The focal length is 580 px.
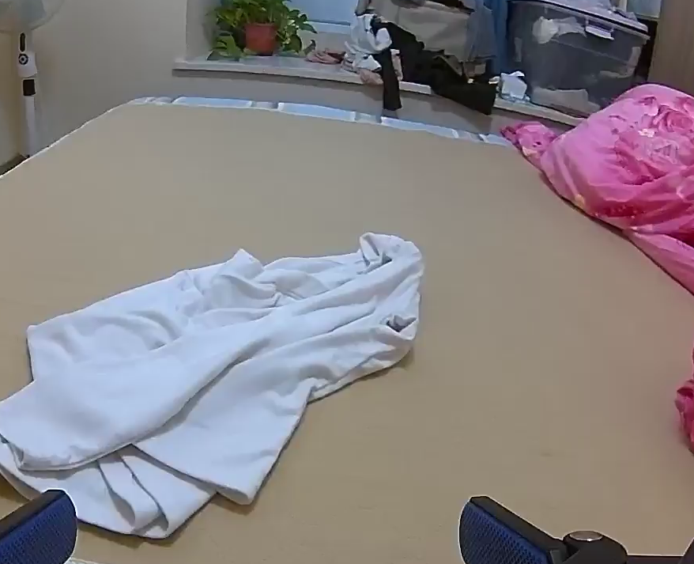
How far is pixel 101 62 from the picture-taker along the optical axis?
8.223 ft

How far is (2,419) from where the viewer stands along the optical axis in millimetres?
499

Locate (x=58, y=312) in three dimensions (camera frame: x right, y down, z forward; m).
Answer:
(-0.369, 0.033, 0.726)

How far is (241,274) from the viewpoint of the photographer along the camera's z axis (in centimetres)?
76.6

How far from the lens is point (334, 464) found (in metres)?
0.561

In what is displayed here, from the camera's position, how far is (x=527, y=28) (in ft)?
8.503

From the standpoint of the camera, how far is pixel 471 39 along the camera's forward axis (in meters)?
2.660

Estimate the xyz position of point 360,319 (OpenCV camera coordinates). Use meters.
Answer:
(0.016, 0.046, 0.745)

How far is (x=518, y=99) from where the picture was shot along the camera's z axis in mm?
2491

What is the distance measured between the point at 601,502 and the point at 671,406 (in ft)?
0.855

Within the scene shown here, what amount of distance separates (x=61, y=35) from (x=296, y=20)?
1.119 metres

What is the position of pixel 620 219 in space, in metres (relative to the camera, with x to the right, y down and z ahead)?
(0.633, -0.157, 1.306)

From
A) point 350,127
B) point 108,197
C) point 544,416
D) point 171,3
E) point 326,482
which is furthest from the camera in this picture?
point 171,3

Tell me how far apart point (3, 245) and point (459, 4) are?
7.770 ft

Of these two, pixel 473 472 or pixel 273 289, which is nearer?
pixel 473 472

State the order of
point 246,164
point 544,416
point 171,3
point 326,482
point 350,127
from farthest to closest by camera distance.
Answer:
point 171,3 > point 350,127 > point 246,164 > point 544,416 > point 326,482

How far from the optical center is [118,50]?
249.0 centimetres

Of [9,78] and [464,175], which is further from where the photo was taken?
[9,78]

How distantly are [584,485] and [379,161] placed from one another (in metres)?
1.053

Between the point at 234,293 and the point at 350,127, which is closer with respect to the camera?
the point at 234,293

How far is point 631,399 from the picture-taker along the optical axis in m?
0.739

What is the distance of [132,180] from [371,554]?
3.168 feet

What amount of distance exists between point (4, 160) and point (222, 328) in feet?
8.325
